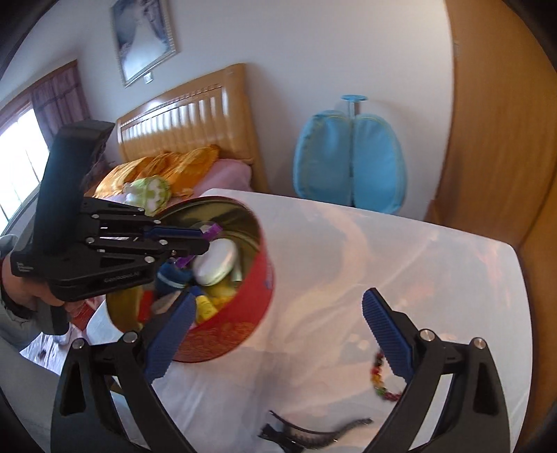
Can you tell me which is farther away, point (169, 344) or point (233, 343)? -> Point (233, 343).
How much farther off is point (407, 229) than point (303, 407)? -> Approximately 6.7in.
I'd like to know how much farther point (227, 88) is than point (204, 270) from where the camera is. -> Approximately 26.0in.
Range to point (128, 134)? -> Approximately 62.0in.
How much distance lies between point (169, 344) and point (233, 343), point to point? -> Approximately 7.2in.
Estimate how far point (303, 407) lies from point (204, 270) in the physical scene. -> Approximately 9.3in.
